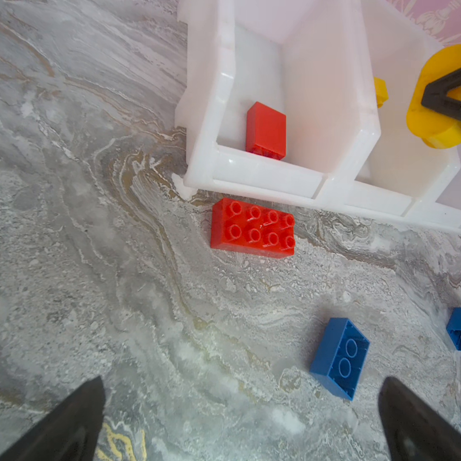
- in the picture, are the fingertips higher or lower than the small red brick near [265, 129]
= lower
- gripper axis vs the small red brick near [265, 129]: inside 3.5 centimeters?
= nope
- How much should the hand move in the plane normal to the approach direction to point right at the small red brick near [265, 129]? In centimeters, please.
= right: 2; up: 5
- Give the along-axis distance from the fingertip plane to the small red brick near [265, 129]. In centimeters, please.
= 19
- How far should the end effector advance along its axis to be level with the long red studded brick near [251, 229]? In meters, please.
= 0.12
